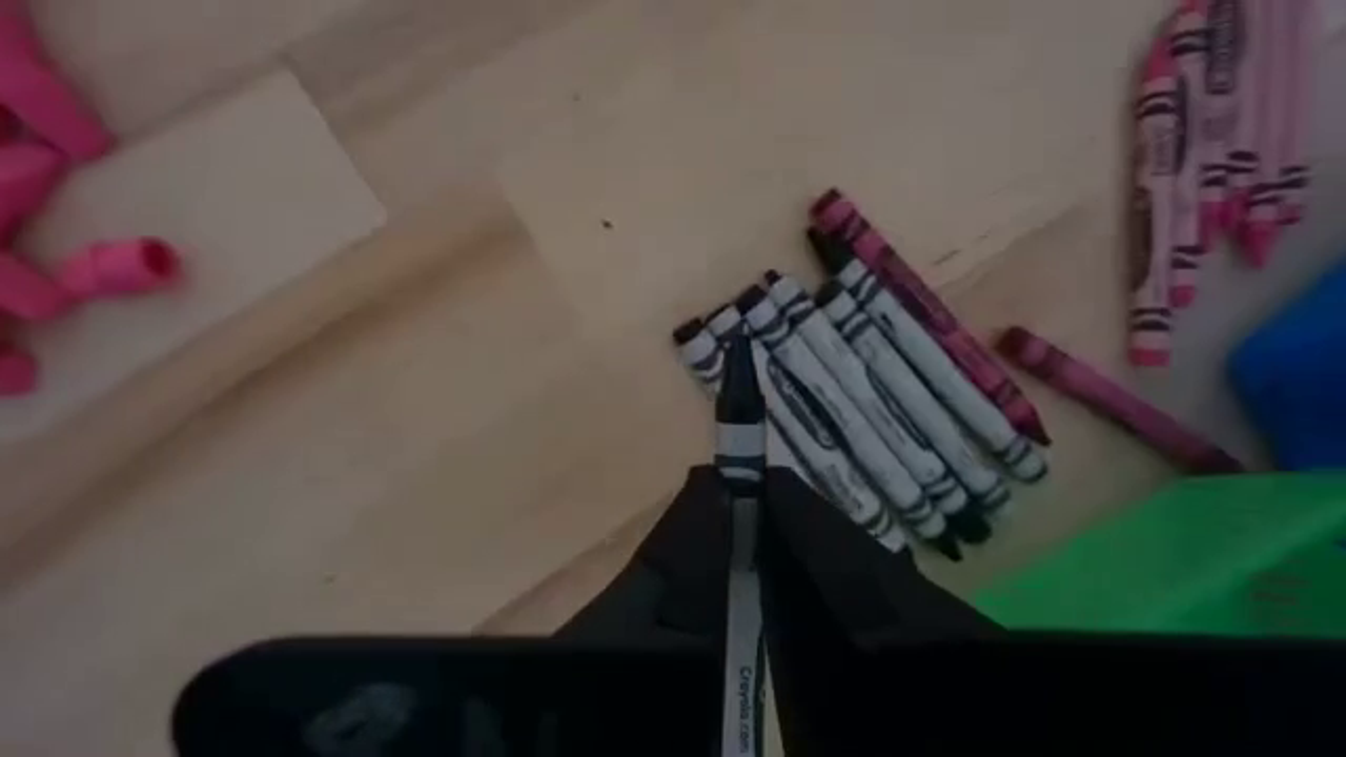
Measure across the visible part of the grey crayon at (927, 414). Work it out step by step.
True size ≈ 7.5 cm
Endpoints: (823, 286), (1001, 505)
Apparent size = √((1001 - 823)² + (505 - 286)²) = 282 px
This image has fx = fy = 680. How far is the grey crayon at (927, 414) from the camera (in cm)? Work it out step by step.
Distance from the camera = focal length · true size / apparent size = 680 · 7.5 / 282 = 18.1 cm
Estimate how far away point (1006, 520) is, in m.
0.19
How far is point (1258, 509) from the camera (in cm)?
15.3
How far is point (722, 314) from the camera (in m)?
0.17
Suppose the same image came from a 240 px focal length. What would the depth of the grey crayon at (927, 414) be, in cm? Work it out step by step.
Distance from the camera = focal length · true size / apparent size = 240 · 7.5 / 282 = 6.4 cm
